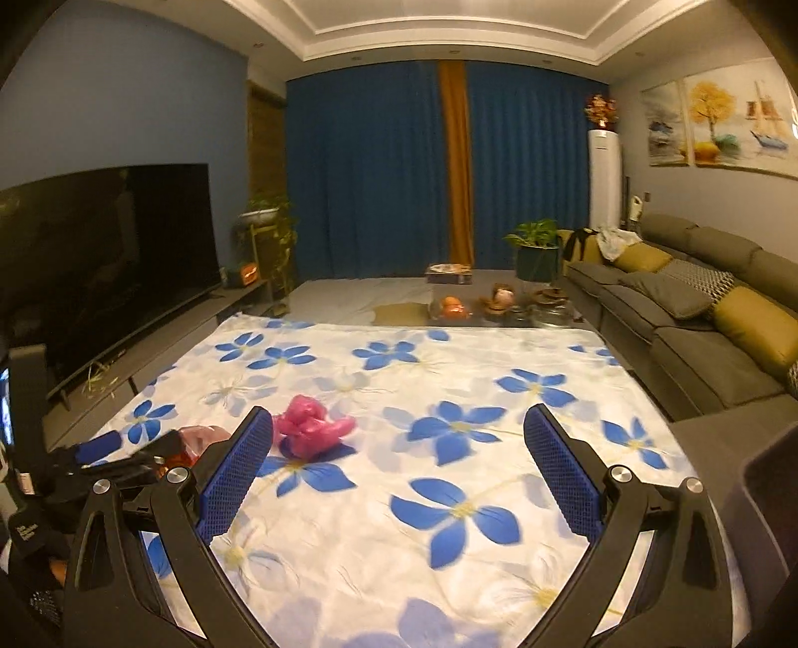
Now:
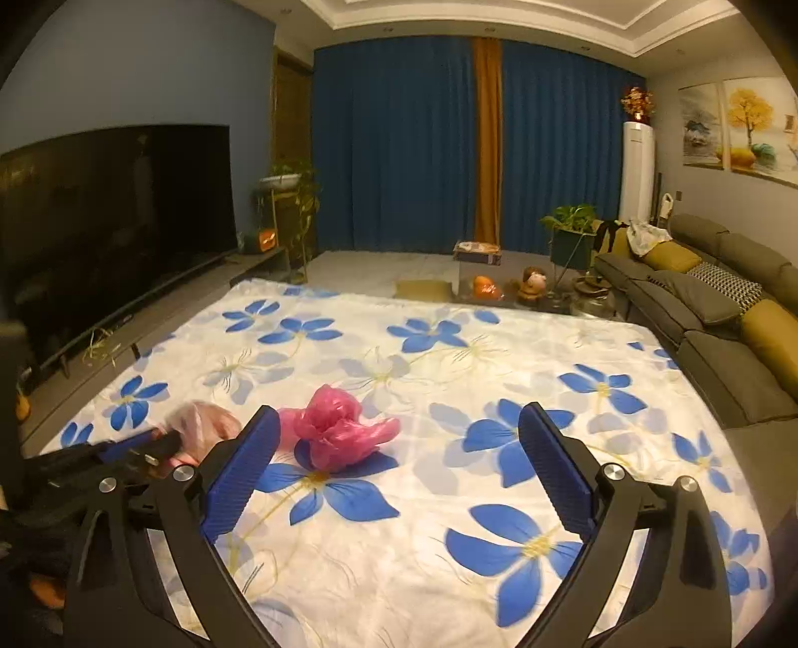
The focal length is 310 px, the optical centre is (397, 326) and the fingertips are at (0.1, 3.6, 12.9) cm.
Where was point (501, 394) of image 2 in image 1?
[442, 397]
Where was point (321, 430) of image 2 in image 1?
[296, 425]
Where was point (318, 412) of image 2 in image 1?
[294, 413]
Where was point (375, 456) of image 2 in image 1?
[339, 446]
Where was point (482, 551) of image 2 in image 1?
[418, 511]
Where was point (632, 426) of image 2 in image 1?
[560, 416]
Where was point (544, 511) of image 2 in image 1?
[470, 482]
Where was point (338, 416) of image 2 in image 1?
[308, 415]
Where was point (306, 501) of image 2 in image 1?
[288, 480]
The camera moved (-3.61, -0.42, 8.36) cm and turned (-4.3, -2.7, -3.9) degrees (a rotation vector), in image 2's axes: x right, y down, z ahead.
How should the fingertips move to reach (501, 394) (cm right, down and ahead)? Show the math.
In image 1: (442, 397)
Lens distortion: too large to triangulate
Depth by eye ≈ 29.6 cm
Right of the camera ≈ 10.6 cm
Down from the camera ≈ 6.9 cm
From the fingertips = (right, down, depth) - fingertips = (10.6, 6.9, 29.6) - (0.1, 3.6, 12.9) = (10.5, 3.3, 16.7) cm
Would closing now pinch that exact spot? no
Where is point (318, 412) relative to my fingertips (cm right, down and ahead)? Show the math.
In image 1: (294, 413)
Lens distortion: too large to triangulate
Depth by eye ≈ 20.7 cm
Right of the camera ≈ -5.5 cm
Down from the camera ≈ 6.0 cm
From the fingertips = (right, down, depth) - fingertips = (-5.5, 6.0, 20.7) - (0.1, 3.6, 12.9) = (-5.6, 2.4, 7.8) cm
Would closing now pinch that exact spot? no
